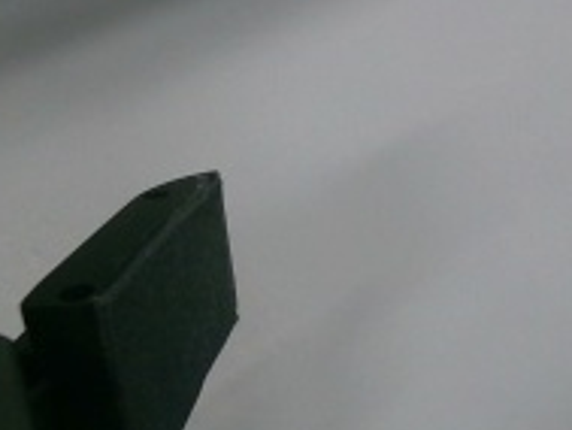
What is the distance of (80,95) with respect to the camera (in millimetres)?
181

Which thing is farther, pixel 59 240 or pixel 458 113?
pixel 458 113

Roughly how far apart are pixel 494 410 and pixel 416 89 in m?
0.10

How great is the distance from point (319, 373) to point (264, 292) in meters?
0.02

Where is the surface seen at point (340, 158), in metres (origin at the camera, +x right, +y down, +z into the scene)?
(0.016, -0.015, 0.184)

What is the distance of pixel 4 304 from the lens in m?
0.16

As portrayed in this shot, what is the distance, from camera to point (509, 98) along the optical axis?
7.87 inches

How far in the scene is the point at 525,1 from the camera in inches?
8.57

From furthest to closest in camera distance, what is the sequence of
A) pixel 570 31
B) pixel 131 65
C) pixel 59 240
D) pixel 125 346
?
pixel 570 31 > pixel 131 65 > pixel 59 240 > pixel 125 346

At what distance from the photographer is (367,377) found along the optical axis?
0.16 meters

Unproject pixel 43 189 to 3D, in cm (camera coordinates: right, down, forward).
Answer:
(-5.6, -0.6, 17.0)

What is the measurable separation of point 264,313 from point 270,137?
0.05 metres

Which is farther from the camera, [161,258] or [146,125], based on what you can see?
[146,125]

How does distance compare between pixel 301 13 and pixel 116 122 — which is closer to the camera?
pixel 116 122

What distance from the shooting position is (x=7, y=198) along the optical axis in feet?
0.55

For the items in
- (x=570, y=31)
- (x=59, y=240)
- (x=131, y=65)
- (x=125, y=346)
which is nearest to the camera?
(x=125, y=346)

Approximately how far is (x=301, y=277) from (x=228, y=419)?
3.8 centimetres

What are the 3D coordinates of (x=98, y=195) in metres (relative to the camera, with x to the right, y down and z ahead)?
(-0.044, -0.005, 0.171)

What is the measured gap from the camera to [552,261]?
179 millimetres

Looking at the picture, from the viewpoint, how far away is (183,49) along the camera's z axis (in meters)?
0.19

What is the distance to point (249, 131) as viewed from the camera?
0.601 ft

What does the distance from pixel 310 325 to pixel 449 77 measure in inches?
3.57

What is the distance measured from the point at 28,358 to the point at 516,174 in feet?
0.49
